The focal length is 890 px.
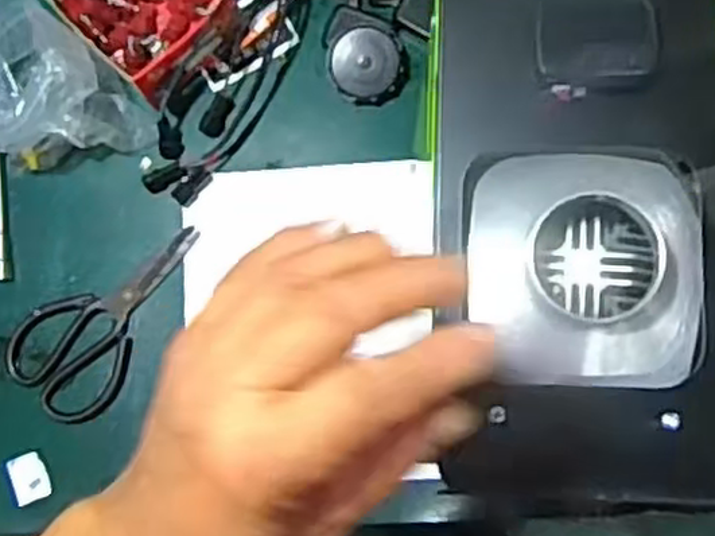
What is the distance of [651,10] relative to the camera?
433 mm

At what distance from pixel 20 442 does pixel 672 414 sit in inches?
21.30

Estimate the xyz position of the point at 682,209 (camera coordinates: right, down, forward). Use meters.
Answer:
(0.154, -0.028, 0.438)

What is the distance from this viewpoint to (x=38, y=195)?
30.64 inches

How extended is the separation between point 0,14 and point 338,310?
606 mm

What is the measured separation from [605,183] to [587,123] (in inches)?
1.21

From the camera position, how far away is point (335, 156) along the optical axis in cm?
79.3

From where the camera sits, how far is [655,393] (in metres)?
0.424

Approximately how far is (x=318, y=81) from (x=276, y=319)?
0.531 m

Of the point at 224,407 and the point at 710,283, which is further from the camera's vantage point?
the point at 710,283

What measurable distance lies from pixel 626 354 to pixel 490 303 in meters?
0.068

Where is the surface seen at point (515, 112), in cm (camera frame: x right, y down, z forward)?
(7.5, -7.5, 44.2)

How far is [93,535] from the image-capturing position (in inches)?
12.36

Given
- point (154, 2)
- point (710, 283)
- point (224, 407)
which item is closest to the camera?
point (224, 407)

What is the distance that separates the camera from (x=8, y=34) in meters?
0.759

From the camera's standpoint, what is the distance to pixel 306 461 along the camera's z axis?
0.884 feet

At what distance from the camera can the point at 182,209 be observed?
30.29 inches

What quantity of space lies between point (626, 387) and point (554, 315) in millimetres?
47

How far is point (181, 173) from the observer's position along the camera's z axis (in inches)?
30.38

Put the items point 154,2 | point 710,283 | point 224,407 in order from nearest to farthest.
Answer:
point 224,407 < point 710,283 < point 154,2

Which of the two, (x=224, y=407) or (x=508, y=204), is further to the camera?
(x=508, y=204)

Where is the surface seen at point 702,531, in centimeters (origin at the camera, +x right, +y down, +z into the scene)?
(53.2, 41.0, 141.9)
